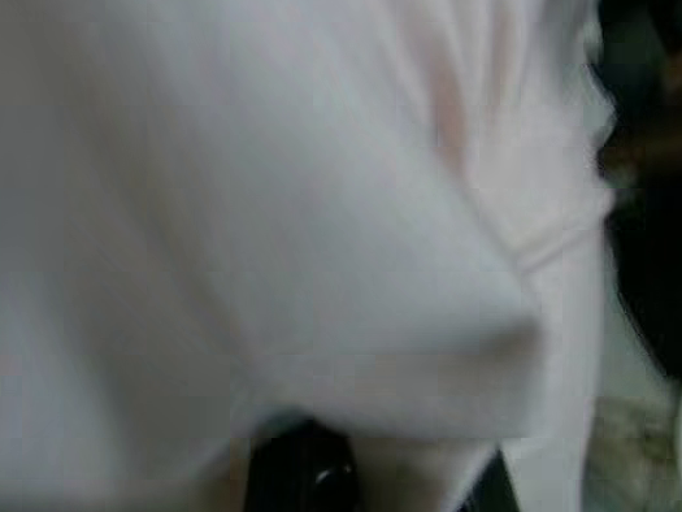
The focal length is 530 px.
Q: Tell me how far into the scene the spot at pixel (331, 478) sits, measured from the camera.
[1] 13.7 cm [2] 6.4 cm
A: [2] 6.4 cm
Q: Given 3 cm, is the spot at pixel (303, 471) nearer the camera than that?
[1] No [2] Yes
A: [1] No
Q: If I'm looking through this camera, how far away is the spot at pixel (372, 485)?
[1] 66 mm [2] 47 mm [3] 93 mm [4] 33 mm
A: [1] 66 mm
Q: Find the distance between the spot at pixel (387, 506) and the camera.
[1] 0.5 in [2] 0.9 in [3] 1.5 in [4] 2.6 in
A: [4] 2.6 in
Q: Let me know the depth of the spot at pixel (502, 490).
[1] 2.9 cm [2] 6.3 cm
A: [2] 6.3 cm
